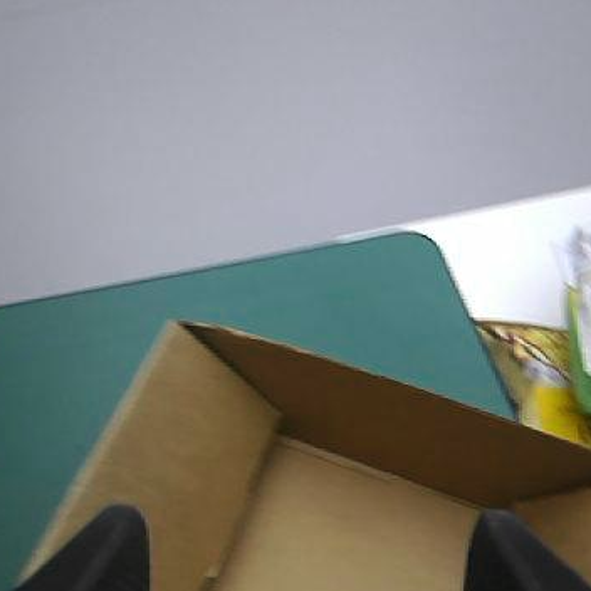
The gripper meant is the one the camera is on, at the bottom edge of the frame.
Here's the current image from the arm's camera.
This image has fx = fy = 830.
Q1. what's the in-plane offset to the tray seen at (x=334, y=590) from the tool tip's line
A: left by 21 mm, up by 259 mm
B: right by 21 mm, up by 259 mm
C: left by 21 mm, down by 259 mm
D: right by 21 mm, down by 259 mm
A1. D

Q2. how much further forward from the fingertips to the tray seen at (x=334, y=590)
A: 178 mm
B: 93 mm
C: 339 mm
D: 648 mm
A2. C

